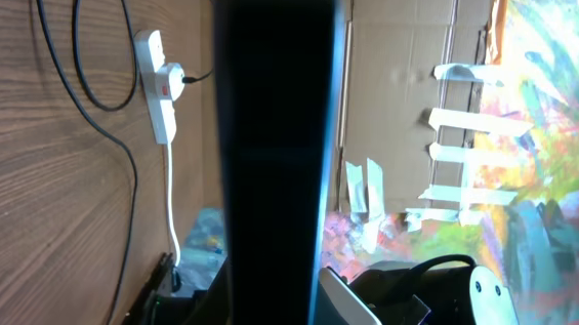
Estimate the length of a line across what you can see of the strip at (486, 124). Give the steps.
Real size ≈ 32.7 cm
Edge pixels: (430, 118), (527, 129)
Size in pixels = √((527 − 430)² + (129 − 118)²) = 98 px
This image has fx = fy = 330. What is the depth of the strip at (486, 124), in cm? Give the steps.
Depth = focal length × real size / size in pixels = 330 × 32.7 / 98 = 110.1 cm
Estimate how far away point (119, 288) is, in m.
0.480
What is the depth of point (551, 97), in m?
1.044
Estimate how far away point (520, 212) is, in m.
1.142
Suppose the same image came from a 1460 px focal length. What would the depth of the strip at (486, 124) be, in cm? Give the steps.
Depth = focal length × real size / size in pixels = 1460 × 32.7 / 98 = 487.2 cm
